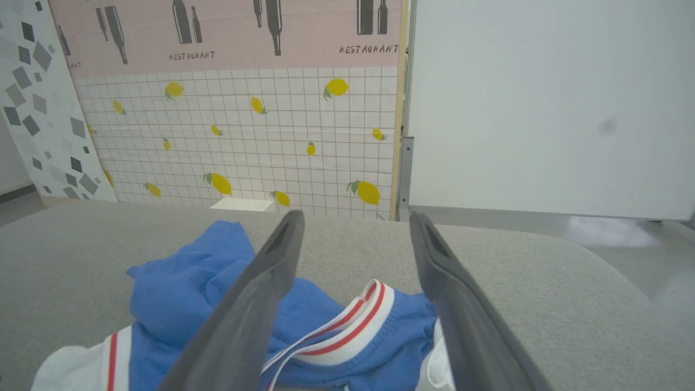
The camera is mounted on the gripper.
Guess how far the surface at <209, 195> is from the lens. Around 1098 millimetres
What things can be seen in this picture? Gripper fingers, blue and white cloth, grey table, patterned backdrops, white panel
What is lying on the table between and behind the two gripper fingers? A crumpled blue garment
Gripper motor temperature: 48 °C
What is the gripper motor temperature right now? The gripper motor temperature is 48 °C.
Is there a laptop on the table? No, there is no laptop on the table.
